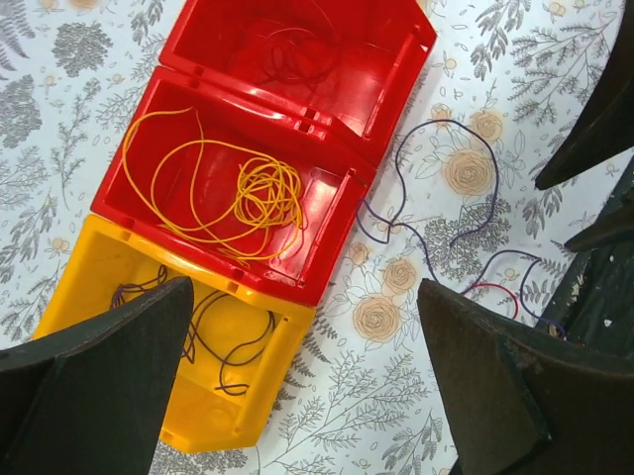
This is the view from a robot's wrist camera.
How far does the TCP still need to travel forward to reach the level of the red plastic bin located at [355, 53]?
Something like 27.0 centimetres.

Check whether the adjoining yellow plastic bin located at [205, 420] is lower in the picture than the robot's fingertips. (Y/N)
Y.

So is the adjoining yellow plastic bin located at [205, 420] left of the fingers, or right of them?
That's left.

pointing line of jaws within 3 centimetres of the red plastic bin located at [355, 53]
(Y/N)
N

